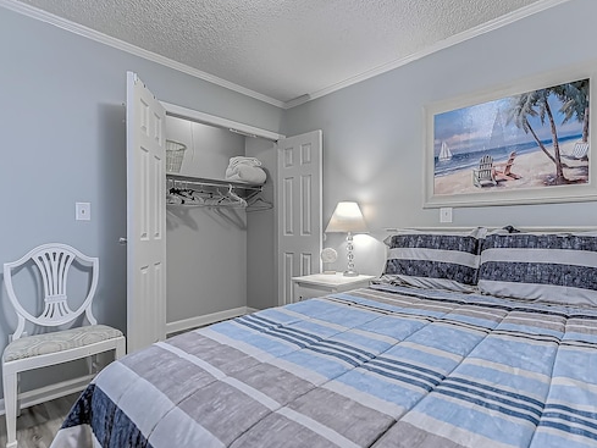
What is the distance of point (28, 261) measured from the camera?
94.5 inches

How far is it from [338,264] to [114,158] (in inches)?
82.5

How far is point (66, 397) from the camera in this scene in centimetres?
248

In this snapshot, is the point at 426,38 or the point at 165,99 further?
the point at 165,99

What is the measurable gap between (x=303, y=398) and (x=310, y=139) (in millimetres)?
2981

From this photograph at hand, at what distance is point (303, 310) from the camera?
1.56 meters

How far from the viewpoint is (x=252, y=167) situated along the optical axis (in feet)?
13.1

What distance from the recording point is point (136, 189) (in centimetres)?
242

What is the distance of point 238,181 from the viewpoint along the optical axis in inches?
156

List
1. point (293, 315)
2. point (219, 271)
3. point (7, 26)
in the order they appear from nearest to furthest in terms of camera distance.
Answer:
point (293, 315)
point (7, 26)
point (219, 271)

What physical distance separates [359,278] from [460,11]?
2.09 meters

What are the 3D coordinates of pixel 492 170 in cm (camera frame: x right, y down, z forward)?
(138, -38, 224)

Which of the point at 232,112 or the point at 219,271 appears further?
the point at 219,271

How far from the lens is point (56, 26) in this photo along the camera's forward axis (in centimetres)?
254

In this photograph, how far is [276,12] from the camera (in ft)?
7.60

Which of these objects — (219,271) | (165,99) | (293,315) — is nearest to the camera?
(293,315)

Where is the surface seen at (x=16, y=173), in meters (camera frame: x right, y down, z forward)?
(-1.78, -0.31, 2.37)

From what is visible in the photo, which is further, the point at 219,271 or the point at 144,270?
the point at 219,271

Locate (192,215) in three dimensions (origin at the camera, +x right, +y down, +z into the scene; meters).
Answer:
(-1.18, -0.09, 3.98)

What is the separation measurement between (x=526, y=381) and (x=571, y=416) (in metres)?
0.16

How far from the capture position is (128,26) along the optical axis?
258 centimetres

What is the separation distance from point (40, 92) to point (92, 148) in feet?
1.41

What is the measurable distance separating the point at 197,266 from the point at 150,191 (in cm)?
150
